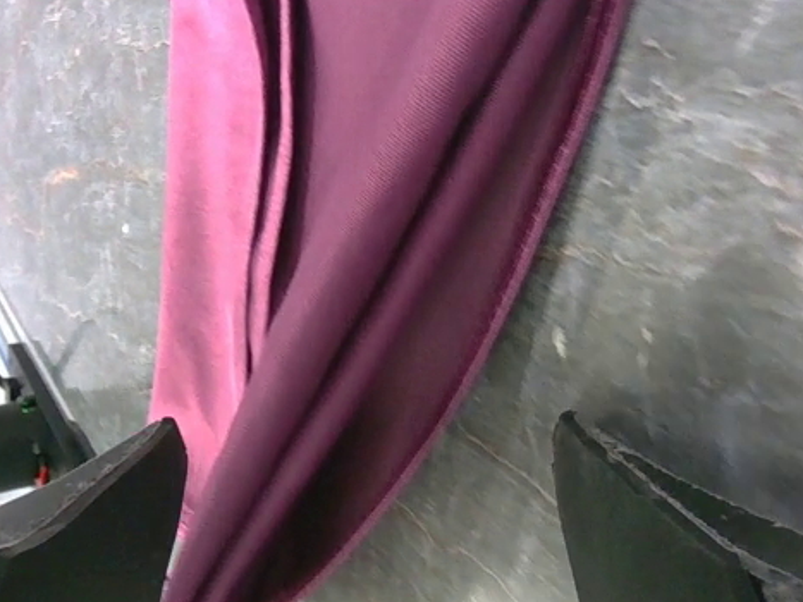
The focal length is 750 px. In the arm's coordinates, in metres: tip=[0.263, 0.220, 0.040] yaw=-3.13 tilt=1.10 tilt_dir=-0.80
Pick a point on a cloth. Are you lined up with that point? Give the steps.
Cloth: pixel (382, 121)
Spot straight below the gripper: (493, 408)
Offset right in the image ≈ -0.013 m
Offset up in the image ≈ 0.063 m
Image right, in the arm's axes = (cos(yaw), sin(yaw)) = (cos(-3.13), sin(-3.13)) = (-1.000, -0.012)
Image up, in the arm's axes = (-sin(yaw), cos(yaw)) = (0.012, -1.000)
Move = offset right * image right + offset up * image up = -0.013 * (-1.000, -0.012) + 0.063 * (0.012, -1.000) = (0.014, -0.063) m
Target = tip + move = (0.263, 0.220) + (0.014, -0.063) = (0.277, 0.157) m
Distance to move = sqrt(0.014^2 + (-0.063)^2) = 0.065 m
Lined up (within 0.02 m)? 0.065 >= 0.02, so no
